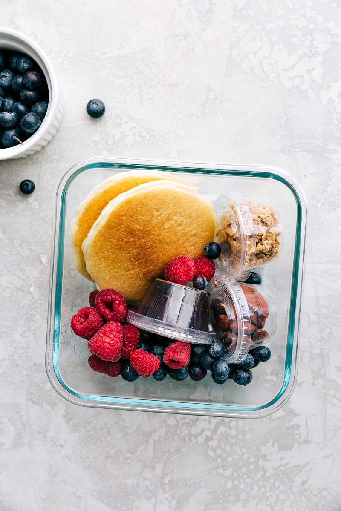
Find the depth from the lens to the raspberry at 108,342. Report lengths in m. roughly 0.403 m
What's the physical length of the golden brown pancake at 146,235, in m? roughly 0.096 m
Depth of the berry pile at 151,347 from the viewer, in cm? roughly 43.4 cm
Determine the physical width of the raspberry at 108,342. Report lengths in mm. roughly 20 mm
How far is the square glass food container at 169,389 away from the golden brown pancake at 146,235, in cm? roughly 11.4 cm
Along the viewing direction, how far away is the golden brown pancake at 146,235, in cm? roughly 43.1 cm
